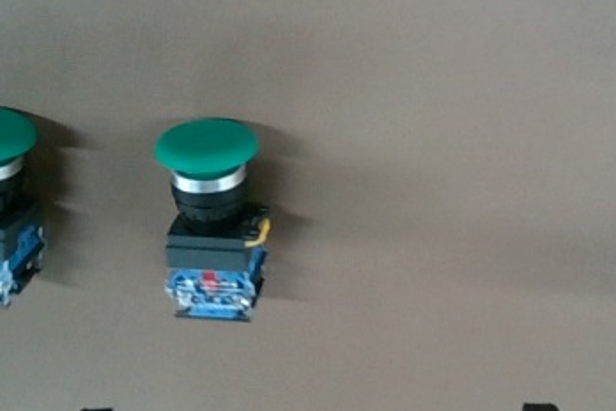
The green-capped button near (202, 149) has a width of four centimetres.
